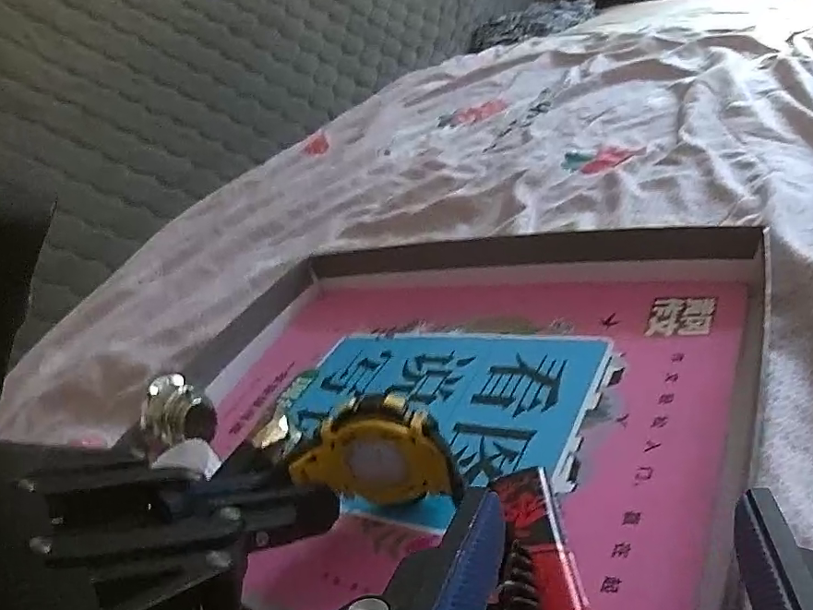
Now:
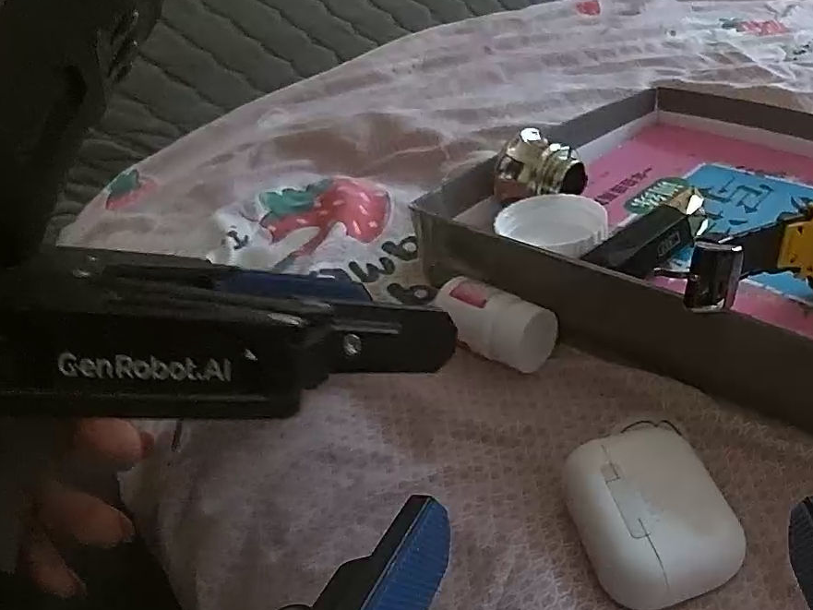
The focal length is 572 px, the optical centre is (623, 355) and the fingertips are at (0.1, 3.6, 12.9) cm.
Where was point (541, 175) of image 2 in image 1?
[170, 426]
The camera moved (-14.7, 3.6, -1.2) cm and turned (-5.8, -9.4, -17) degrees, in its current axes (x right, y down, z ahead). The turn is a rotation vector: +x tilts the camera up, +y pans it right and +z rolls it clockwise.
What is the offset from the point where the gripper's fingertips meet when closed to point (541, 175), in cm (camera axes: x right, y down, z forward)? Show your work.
Same point in image 1: (170, 426)
Lens distortion: too large to triangulate
Depth ~ 26.3 cm
Right of the camera ~ -4.0 cm
Down from the camera ~ -8.6 cm
From the fingertips = (right, down, depth) - fingertips = (-4.0, -8.6, 26.3) - (0.1, 3.6, 12.9) = (-4.1, -12.2, 13.4) cm
Between the fingers? no
